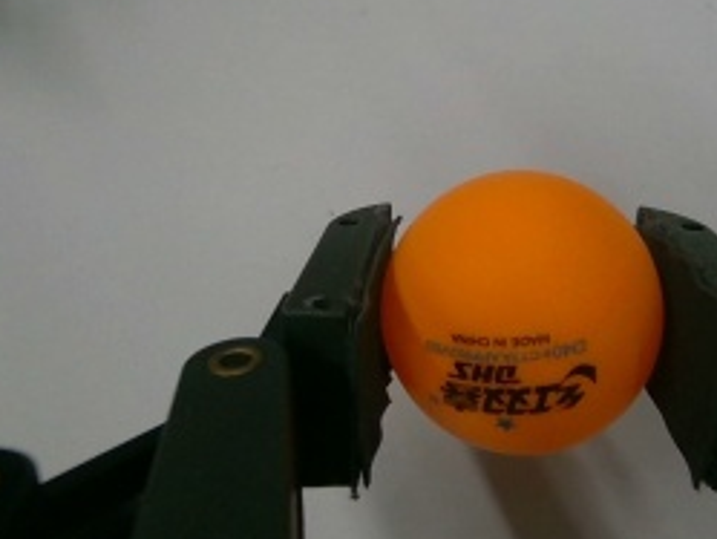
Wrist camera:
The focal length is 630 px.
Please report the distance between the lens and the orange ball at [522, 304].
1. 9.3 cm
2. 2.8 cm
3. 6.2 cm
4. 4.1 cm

3.

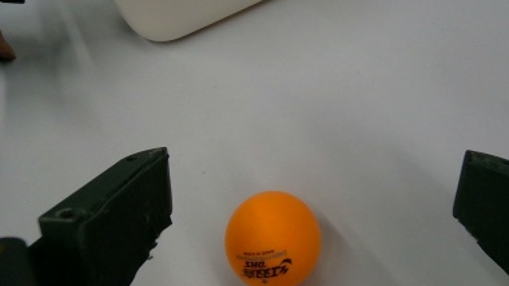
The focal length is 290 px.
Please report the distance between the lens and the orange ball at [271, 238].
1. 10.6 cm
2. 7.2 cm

1.

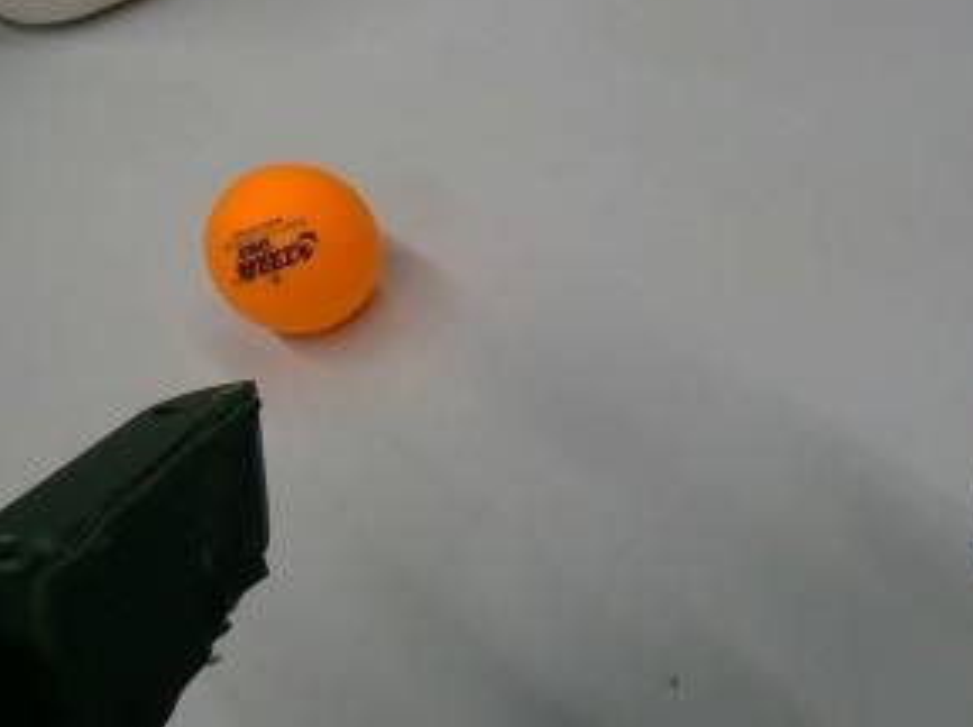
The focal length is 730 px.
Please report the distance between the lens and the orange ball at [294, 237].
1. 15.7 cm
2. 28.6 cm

1.

